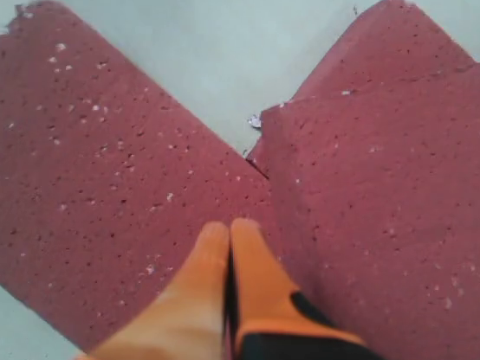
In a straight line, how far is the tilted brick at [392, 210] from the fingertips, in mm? 83 millimetres
